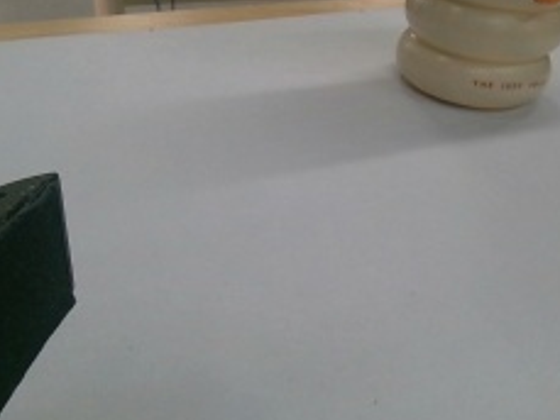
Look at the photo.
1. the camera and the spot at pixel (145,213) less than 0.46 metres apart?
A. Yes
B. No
A.
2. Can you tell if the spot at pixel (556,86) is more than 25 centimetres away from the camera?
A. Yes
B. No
A.
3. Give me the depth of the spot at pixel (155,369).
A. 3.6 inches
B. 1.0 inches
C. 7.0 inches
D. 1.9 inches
C.
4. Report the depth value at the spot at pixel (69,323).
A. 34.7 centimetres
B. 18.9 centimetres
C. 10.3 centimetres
B.
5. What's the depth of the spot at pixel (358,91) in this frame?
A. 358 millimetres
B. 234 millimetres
A.
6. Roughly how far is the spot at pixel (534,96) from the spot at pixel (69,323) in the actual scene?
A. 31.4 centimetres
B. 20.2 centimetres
A.
